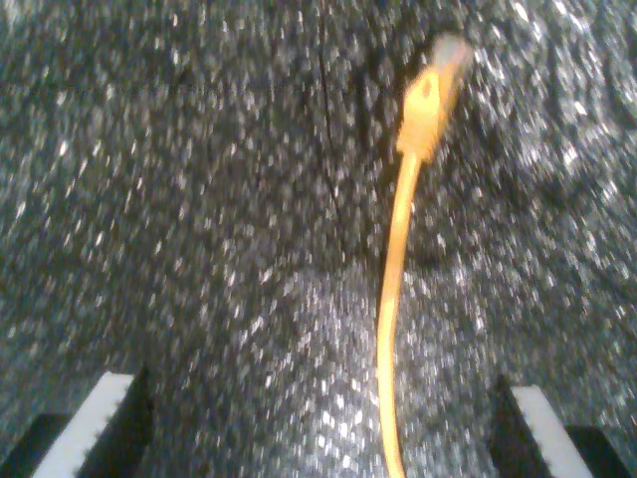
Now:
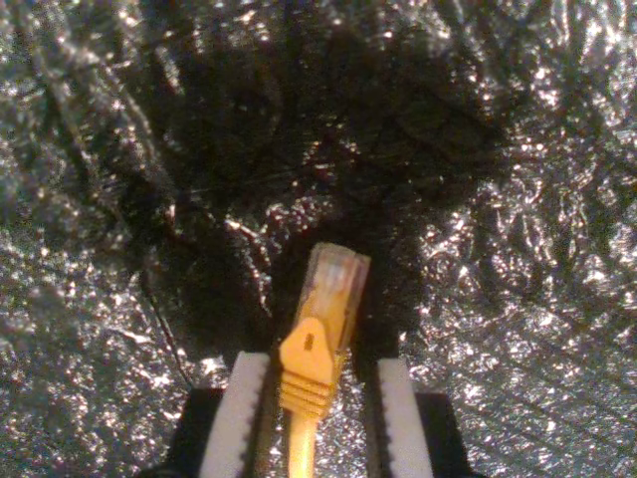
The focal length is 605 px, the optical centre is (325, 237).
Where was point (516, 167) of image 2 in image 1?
out of view
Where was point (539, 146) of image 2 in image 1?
out of view
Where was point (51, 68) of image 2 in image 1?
out of view
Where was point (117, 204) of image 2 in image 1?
out of view
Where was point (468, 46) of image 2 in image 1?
out of view
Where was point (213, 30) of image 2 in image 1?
out of view
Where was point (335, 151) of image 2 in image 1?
out of view
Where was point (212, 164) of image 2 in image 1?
out of view
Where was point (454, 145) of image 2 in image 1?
out of view
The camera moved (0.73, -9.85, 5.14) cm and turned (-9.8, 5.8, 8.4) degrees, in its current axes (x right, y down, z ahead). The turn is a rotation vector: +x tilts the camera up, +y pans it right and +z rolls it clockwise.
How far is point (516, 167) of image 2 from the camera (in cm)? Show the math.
In image 1: out of view, so can't triangulate
Estimated depth ≈ 12.3 cm
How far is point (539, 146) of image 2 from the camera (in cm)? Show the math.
In image 1: out of view, so can't triangulate
Estimated depth ≈ 12.1 cm
